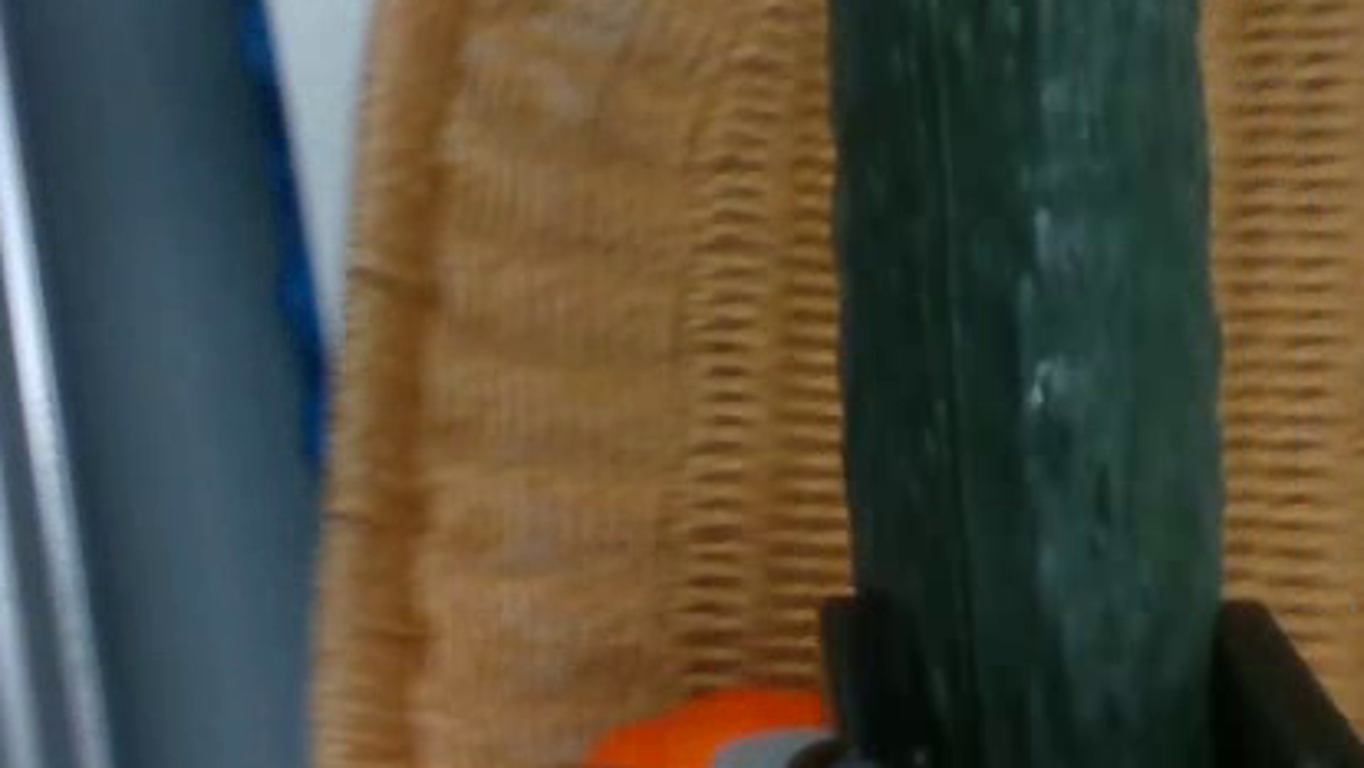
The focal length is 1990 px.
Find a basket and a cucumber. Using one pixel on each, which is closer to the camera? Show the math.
Basket: pixel (555, 387), depth ≈ 41.5 cm
Cucumber: pixel (1029, 288), depth ≈ 15.4 cm
Compare the depths: 15.4 < 41.5
Answer: cucumber
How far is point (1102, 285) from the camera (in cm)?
15.5
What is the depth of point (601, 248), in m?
0.422
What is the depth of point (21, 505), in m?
0.610
